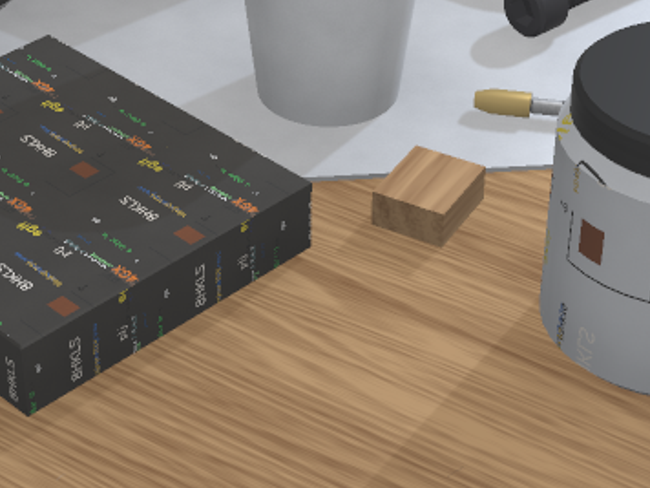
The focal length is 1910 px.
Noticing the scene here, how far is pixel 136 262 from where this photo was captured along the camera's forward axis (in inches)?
24.91

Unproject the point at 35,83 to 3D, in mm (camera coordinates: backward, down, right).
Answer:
(-723, -61, -111)

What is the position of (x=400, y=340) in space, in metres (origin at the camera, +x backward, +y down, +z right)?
(-0.652, 0.033, 0.026)

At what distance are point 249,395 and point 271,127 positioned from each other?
15.9cm

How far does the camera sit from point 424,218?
27.25 inches

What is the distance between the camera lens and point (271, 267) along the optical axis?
67.7 centimetres

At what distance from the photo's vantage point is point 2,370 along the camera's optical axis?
0.612 meters

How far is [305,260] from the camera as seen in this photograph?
27.09 inches

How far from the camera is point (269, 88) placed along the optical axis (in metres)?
0.756

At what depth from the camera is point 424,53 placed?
2.629ft

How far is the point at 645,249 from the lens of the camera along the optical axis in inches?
23.32
